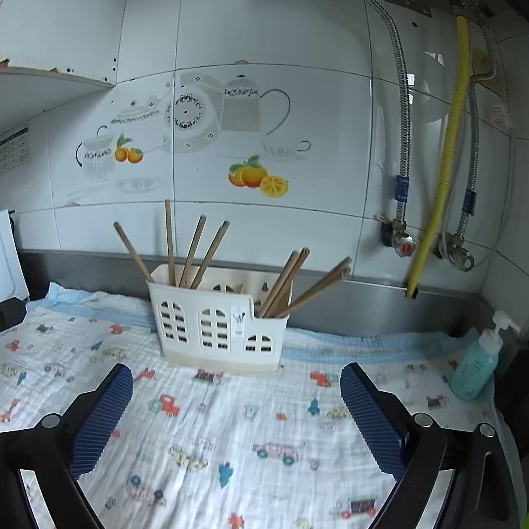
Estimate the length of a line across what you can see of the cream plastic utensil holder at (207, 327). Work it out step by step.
True size ≈ 18.8 cm
Edge pixels: (154, 313), (286, 326)
Size in pixels = √((286 - 154)² + (326 - 313)²) = 133 px
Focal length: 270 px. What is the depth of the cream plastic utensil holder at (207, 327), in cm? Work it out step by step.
Depth = focal length × true size / size in pixels = 270 × 18.8 / 133 = 38.2 cm
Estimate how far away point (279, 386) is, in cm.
37.1
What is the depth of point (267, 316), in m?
0.34
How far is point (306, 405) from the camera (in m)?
0.34
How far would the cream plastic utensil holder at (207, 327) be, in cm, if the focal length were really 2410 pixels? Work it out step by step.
Depth = focal length × true size / size in pixels = 2410 × 18.8 / 133 = 340.7 cm
